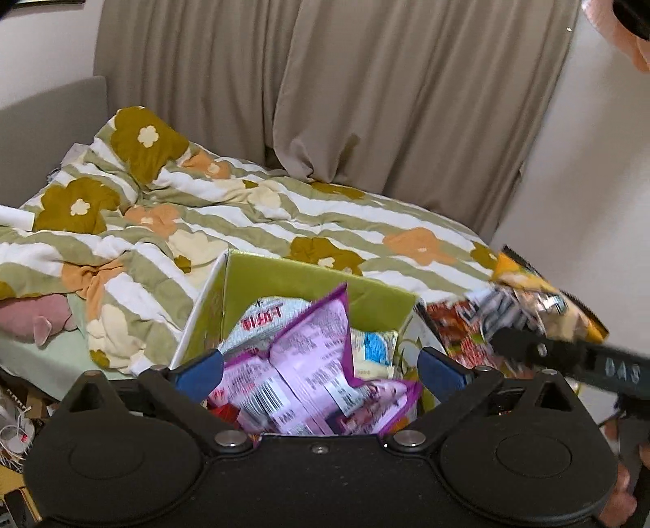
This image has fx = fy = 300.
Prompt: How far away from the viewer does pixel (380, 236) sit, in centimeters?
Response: It's roughly 104.4 centimeters from the lens.

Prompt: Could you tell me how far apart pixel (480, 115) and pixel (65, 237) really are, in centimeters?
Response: My estimate is 159.4 centimeters.

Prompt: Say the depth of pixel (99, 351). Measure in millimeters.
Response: Roughly 482 millimeters from the viewpoint.

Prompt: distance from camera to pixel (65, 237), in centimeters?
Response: Close to 52.3 centimeters.

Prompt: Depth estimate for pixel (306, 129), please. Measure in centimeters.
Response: 111.3 centimeters.

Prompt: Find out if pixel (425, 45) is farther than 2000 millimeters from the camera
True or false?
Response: False

